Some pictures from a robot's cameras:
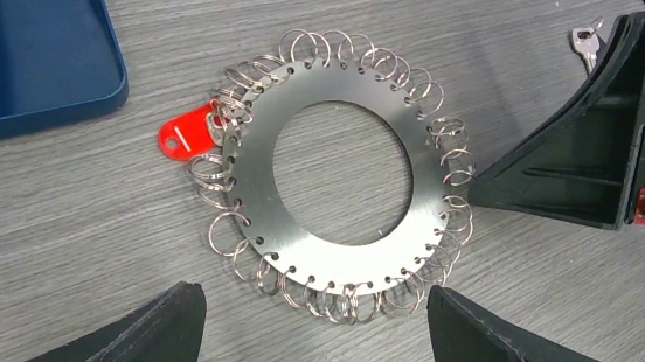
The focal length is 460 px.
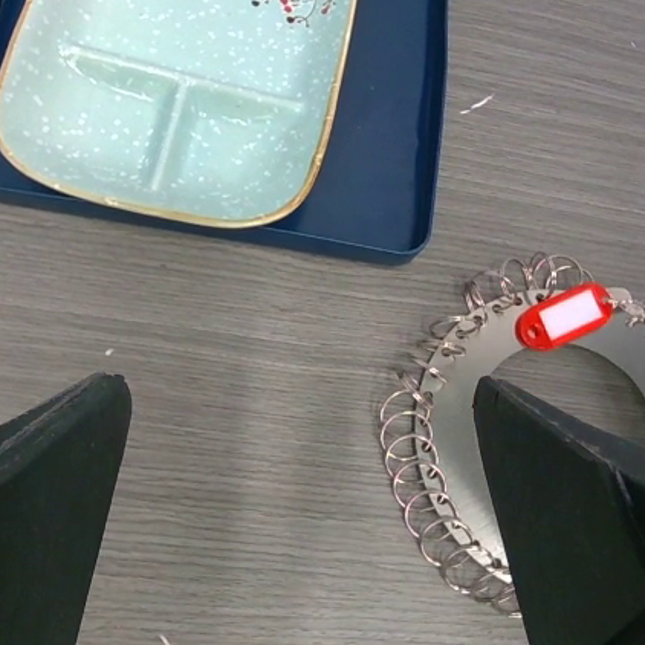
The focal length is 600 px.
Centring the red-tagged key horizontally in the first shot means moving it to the right.
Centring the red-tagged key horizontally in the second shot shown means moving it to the left.
